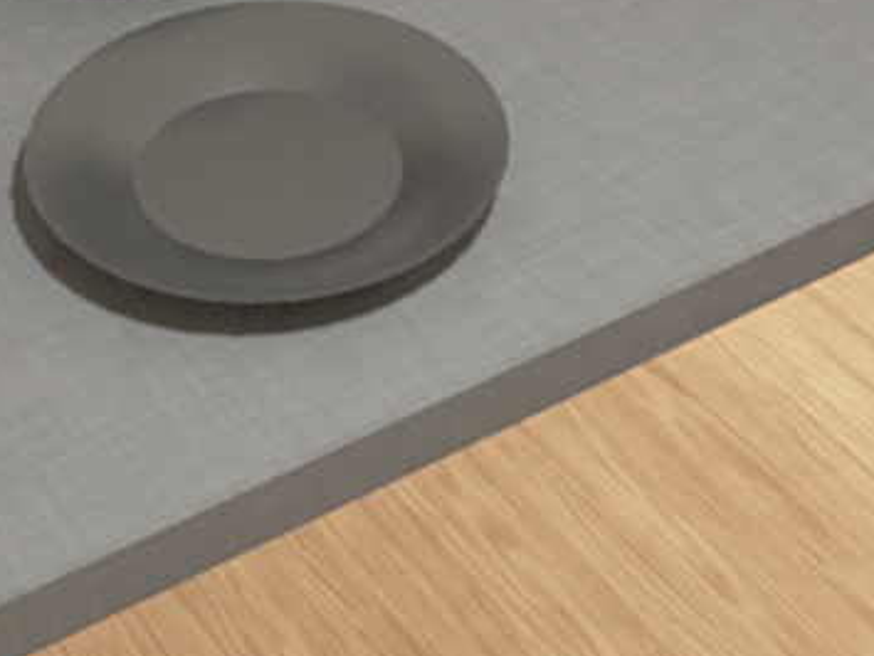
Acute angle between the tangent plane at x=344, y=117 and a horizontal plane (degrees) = 1
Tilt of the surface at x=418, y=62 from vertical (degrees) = 69
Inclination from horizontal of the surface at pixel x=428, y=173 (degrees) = 26
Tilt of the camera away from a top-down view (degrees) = 46
